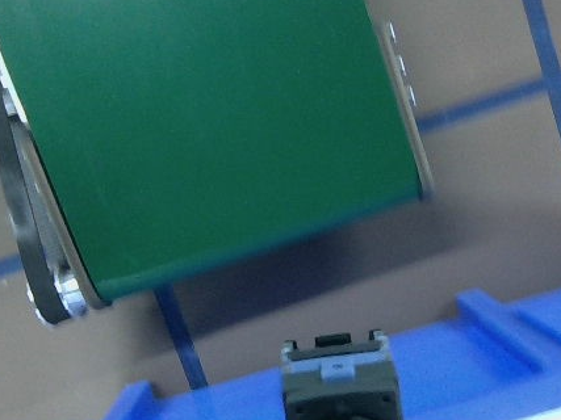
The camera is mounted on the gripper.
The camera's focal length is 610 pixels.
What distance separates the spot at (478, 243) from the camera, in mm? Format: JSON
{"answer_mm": 335}
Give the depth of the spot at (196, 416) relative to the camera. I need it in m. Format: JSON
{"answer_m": 0.292}
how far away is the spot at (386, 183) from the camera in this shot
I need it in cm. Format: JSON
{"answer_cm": 26.2}
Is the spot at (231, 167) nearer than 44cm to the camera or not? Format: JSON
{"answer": true}
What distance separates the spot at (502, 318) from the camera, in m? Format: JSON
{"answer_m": 0.277}
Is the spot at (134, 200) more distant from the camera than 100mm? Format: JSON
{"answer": true}
